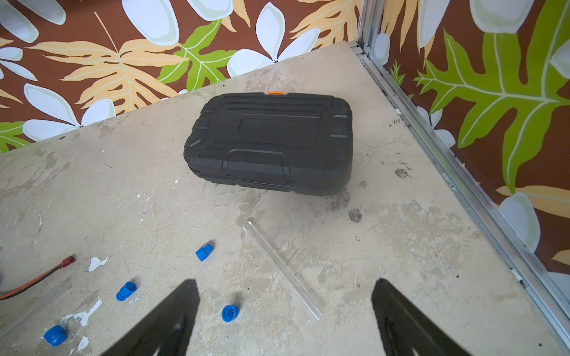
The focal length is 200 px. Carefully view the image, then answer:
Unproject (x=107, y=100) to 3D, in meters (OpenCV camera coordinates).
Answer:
(-0.406, -0.166, 0.460)

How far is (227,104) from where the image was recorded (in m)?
0.330

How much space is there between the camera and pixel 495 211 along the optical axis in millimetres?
289

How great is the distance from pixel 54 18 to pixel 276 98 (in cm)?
39.6

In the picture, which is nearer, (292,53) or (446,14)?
(446,14)

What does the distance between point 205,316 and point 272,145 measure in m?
0.226

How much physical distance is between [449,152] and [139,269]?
54.2 centimetres

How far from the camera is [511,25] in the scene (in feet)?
0.749

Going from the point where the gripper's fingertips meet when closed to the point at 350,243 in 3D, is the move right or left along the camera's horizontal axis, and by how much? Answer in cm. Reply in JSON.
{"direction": "right", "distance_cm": 8.9}

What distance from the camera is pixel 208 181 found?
350mm

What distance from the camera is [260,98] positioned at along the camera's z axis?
1.052 ft

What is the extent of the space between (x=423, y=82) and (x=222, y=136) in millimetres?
379

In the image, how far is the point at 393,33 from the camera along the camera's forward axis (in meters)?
0.417

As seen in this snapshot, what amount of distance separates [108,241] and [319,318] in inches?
13.61

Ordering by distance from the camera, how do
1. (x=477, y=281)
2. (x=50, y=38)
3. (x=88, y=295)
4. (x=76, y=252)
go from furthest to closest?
(x=50, y=38) → (x=76, y=252) → (x=88, y=295) → (x=477, y=281)

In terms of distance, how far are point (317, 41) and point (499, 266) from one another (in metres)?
0.499

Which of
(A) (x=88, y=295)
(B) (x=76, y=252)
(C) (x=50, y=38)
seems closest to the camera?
(A) (x=88, y=295)

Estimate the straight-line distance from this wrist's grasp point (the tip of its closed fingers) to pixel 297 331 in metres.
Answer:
0.185

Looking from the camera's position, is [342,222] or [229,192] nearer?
[342,222]

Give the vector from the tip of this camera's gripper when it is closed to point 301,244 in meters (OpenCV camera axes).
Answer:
(0.024, 0.036, 0.183)

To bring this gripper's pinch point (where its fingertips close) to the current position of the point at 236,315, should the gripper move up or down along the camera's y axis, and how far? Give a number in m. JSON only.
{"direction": "down", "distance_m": 0.106}

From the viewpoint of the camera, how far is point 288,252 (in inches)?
10.87

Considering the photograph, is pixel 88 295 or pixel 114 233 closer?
pixel 88 295

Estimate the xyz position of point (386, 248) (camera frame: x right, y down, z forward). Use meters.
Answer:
(0.134, 0.086, 0.259)

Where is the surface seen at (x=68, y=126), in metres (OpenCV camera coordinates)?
(-0.524, -0.115, 0.485)

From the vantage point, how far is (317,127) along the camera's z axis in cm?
27.7

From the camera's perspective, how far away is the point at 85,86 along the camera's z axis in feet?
1.395
